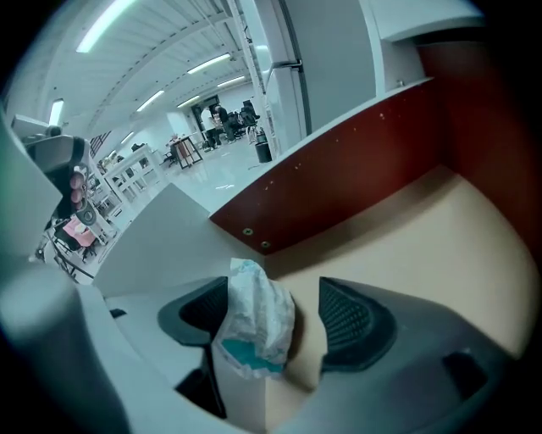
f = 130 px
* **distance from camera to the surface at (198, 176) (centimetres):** 209.8
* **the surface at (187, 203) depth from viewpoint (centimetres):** 12.2
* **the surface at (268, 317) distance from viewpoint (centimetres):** 8.1
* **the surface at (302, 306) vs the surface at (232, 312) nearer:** surface at (232, 312)
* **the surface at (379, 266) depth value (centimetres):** 8.5
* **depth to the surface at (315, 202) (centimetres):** 11.9
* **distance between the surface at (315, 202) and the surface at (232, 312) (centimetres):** 12.0
